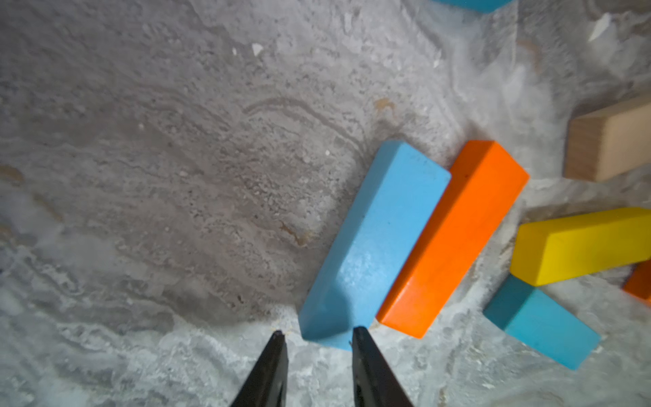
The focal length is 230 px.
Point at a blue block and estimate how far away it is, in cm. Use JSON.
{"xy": [405, 181], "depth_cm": 8.6}
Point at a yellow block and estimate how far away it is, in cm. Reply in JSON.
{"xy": [573, 246], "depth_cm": 12.1}
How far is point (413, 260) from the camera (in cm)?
10.0
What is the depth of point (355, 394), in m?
0.10
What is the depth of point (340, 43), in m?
0.08
